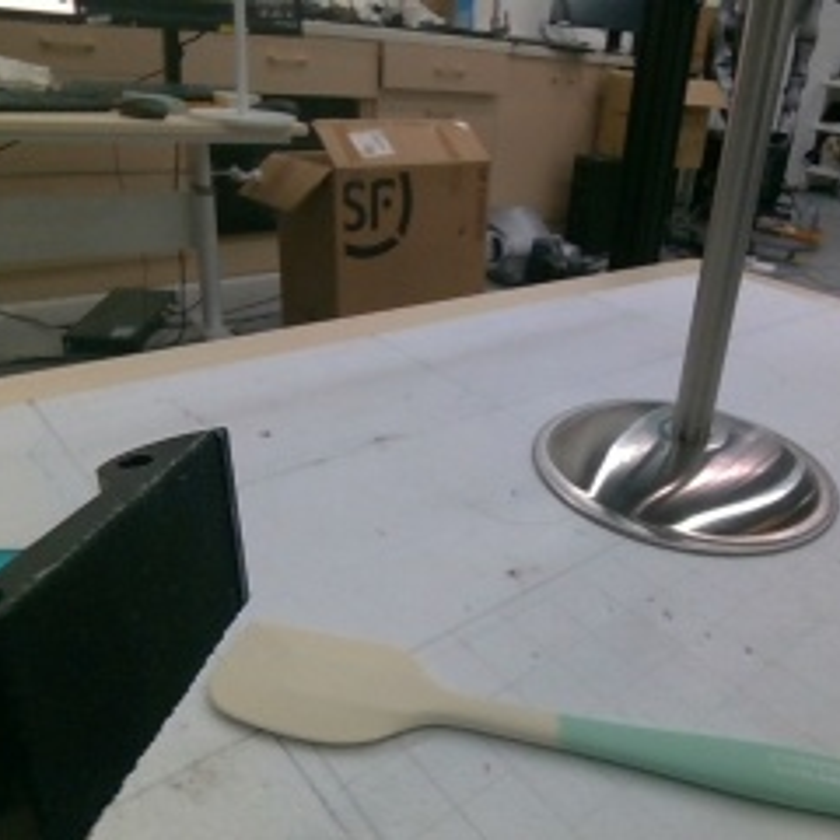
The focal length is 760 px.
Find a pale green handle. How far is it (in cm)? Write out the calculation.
Position in the image: (757, 771)
Endpoints: (743, 797), (754, 742)
Size in the image = sqrt((754 - 743)**2 + (797 - 742)**2) = 56 px
Real size ~ 1.7 cm
Depth = focal length * real size / size in the image = 760 * 1.7 / 56 = 23.1 cm
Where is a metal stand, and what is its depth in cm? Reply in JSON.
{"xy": [691, 481], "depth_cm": 35.4}
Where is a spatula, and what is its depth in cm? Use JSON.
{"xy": [323, 691], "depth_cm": 23.1}
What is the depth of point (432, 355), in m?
0.488
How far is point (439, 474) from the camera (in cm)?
35.4
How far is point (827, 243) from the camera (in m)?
4.338
